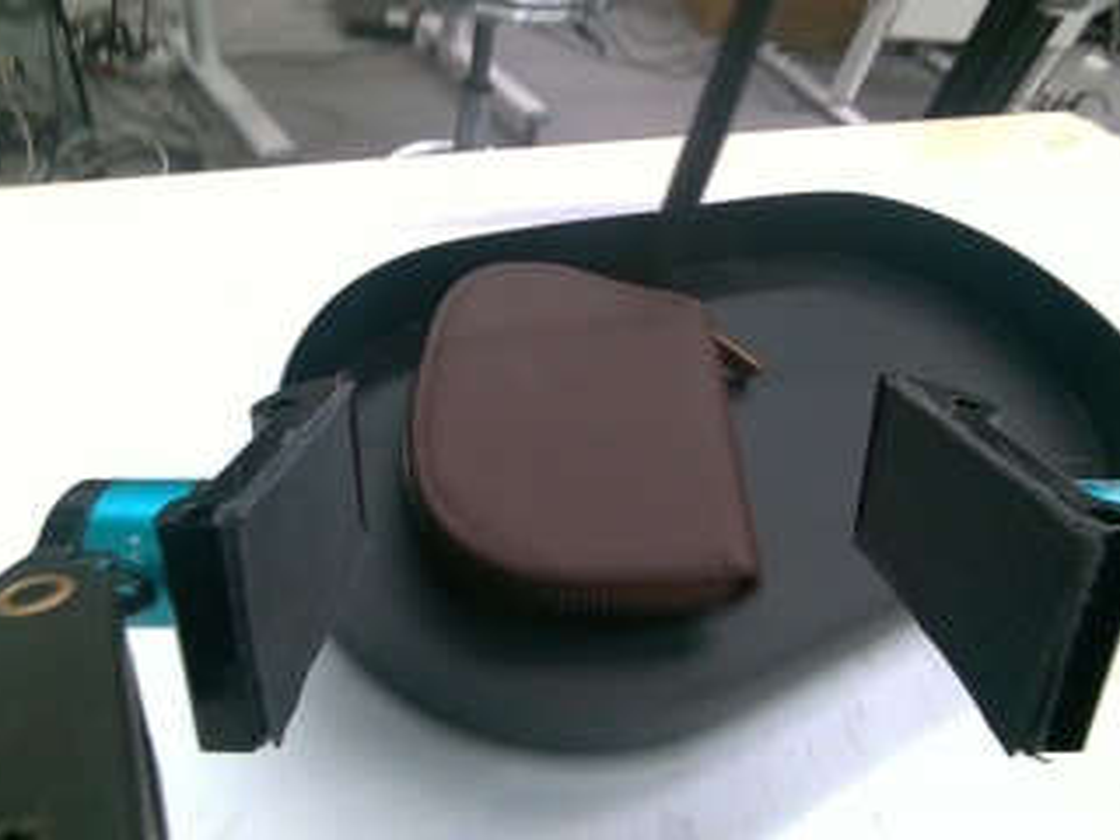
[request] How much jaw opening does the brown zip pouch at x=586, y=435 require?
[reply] ~8.4 cm
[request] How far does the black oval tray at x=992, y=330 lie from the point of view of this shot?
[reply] ~30.4 cm
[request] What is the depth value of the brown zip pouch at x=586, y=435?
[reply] ~19.2 cm
